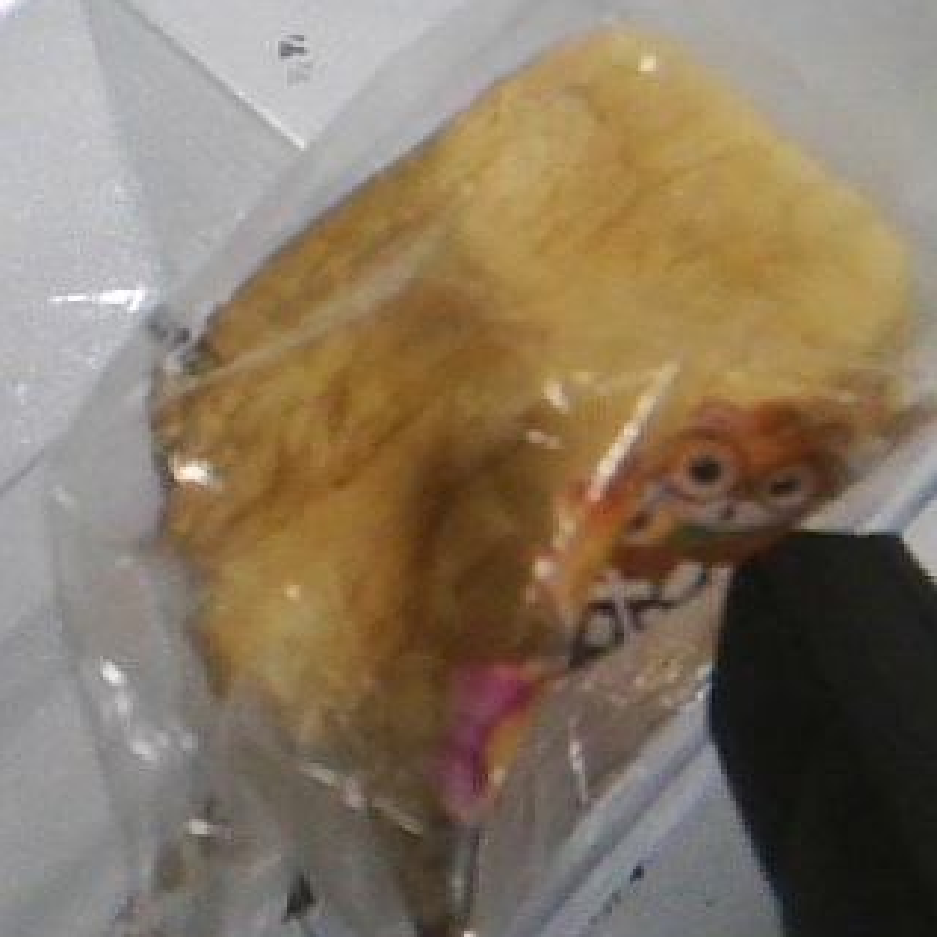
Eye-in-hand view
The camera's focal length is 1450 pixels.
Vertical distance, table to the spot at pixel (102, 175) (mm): 0
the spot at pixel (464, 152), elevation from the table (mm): 171
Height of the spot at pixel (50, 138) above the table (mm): 0
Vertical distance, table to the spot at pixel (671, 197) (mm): 175
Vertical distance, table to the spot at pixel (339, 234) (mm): 169
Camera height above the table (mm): 288
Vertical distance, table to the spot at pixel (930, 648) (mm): 190
